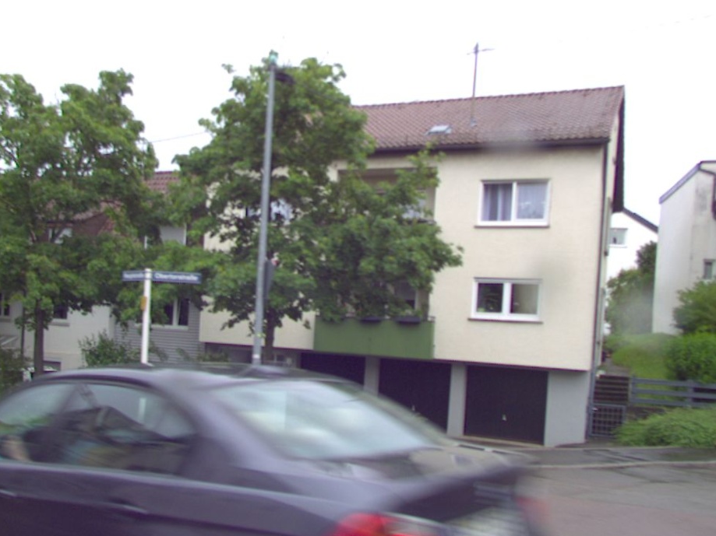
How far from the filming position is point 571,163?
2267 cm

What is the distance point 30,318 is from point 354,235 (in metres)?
13.0

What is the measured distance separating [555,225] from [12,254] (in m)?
14.5

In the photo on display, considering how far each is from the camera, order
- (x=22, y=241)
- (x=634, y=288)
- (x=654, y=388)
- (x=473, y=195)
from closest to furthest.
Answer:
(x=22, y=241) → (x=654, y=388) → (x=473, y=195) → (x=634, y=288)

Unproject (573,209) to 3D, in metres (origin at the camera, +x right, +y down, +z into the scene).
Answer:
(5.82, -1.51, 22.56)

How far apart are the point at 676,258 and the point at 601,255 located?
11.9 metres

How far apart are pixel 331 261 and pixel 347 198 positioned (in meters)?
2.21

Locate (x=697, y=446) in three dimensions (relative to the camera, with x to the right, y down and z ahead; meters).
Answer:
(12.29, 6.40, 29.75)

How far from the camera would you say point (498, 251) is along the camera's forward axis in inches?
909

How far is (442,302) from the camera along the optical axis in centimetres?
2342

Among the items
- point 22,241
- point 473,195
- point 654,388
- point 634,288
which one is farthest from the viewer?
point 634,288

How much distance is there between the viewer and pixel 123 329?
22.9 metres

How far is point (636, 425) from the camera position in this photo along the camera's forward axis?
72.1ft

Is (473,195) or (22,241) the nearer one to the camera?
(22,241)

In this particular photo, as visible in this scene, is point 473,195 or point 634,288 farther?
point 634,288

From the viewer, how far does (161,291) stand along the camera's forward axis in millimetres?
16402

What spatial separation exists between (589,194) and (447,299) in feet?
15.4

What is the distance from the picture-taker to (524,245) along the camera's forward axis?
75.0ft

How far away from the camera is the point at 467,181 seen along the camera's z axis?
23536mm

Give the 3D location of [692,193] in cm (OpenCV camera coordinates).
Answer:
(1231, -261, 3121)

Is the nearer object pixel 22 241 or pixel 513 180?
pixel 22 241

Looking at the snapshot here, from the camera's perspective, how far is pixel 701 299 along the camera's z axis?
83.9ft

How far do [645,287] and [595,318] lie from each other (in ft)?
53.2
